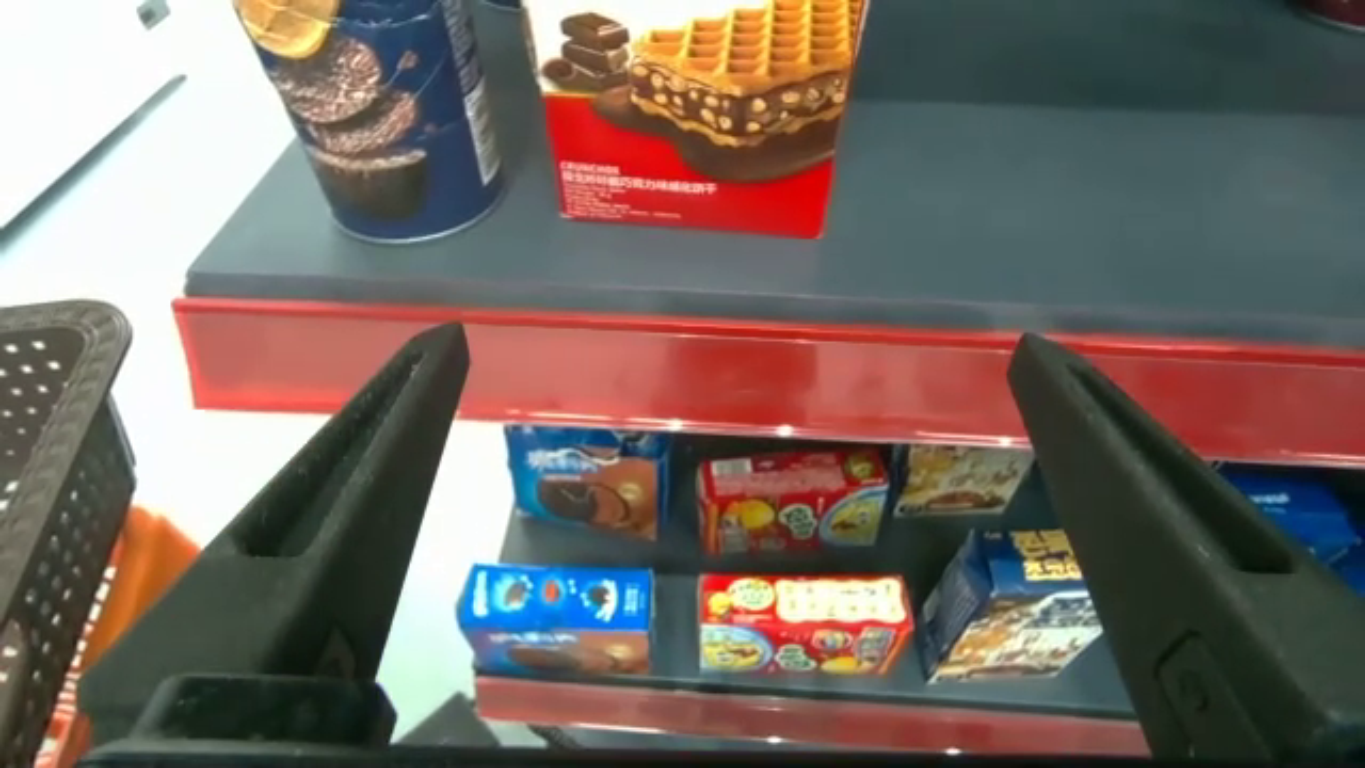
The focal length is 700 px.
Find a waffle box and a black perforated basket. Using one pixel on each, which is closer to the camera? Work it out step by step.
Waffle box: pixel (692, 107), depth ≈ 21.2 cm
Black perforated basket: pixel (47, 491), depth ≈ 24.2 cm
Compare the depths: 21.2 < 24.2
Closer: waffle box
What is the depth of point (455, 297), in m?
0.230
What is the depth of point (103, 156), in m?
1.756
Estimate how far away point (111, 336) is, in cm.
29.0
